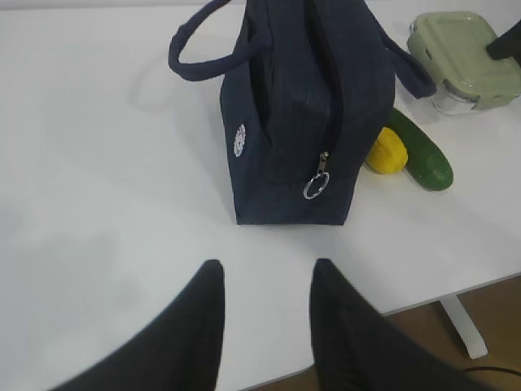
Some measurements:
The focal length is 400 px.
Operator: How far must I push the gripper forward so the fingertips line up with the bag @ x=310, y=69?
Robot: 226 millimeters
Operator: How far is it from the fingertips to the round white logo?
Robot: 302 millimeters
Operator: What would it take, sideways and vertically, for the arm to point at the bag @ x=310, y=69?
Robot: Right 35 millimeters; up 45 millimeters
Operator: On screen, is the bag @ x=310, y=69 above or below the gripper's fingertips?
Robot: Above
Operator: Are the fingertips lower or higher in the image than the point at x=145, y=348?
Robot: Higher
